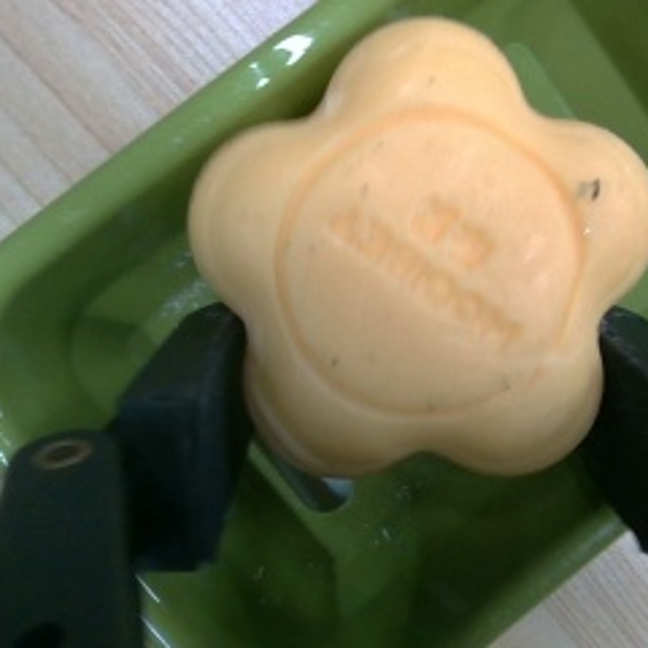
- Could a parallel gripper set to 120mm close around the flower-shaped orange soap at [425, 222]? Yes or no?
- yes
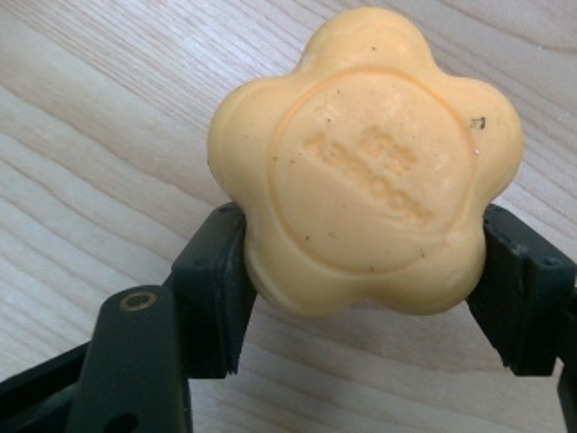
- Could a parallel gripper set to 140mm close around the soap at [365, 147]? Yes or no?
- yes
